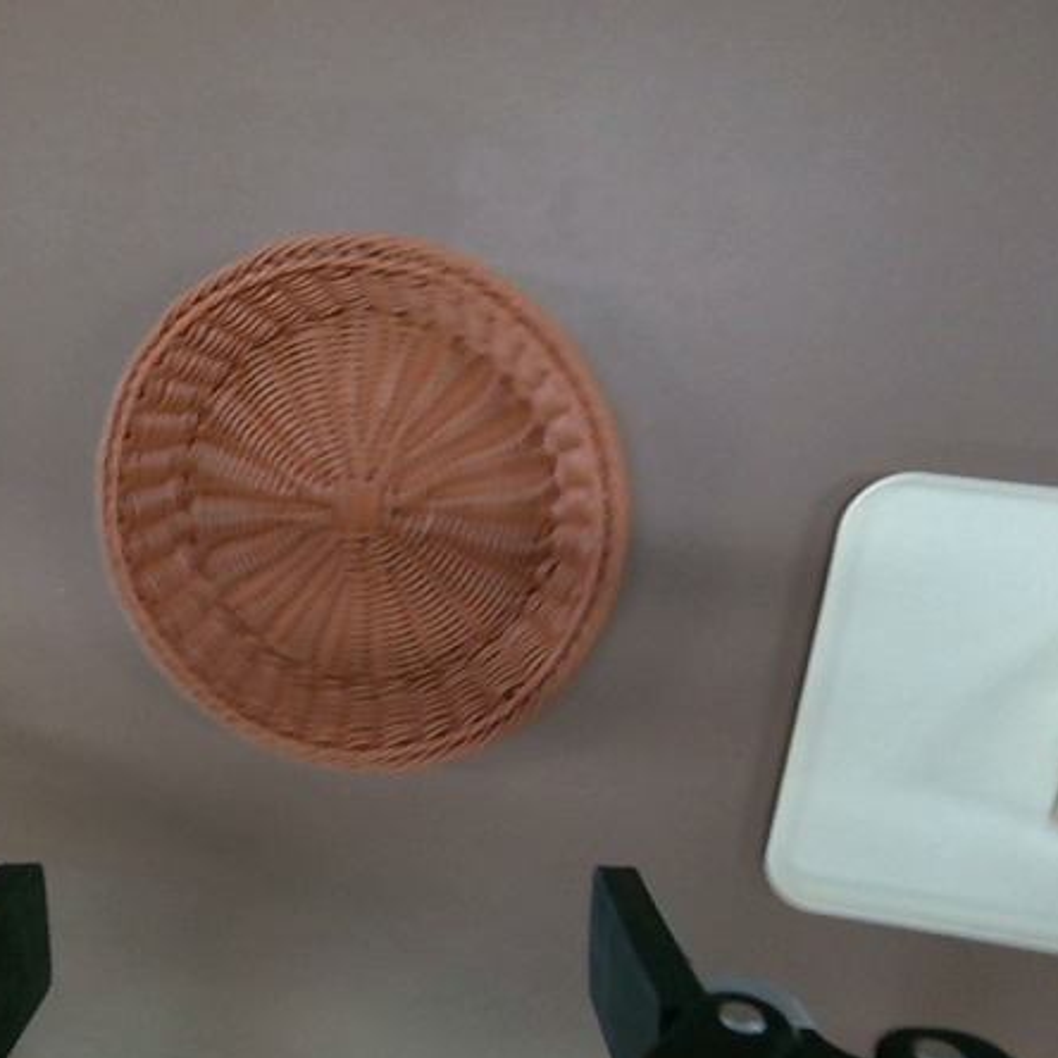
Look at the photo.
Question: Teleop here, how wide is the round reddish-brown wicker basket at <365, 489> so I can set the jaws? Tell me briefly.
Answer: 28.8 centimeters wide.

